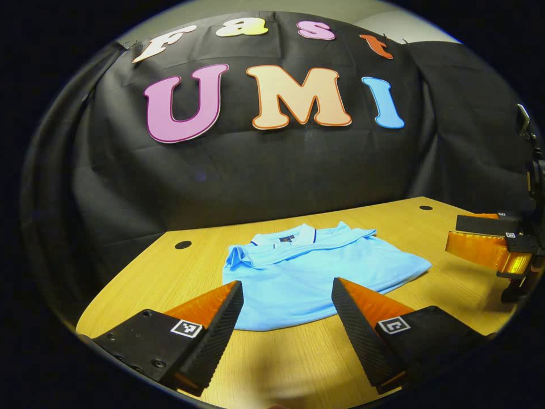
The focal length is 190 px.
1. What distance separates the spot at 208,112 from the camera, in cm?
48.3 centimeters
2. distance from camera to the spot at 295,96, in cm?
49.8 centimeters
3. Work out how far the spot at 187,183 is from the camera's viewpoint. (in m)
0.540 meters
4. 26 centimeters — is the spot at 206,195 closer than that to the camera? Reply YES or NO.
NO
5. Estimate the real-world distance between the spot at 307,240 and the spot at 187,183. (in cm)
41.8 centimeters
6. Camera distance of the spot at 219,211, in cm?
58.6 centimeters
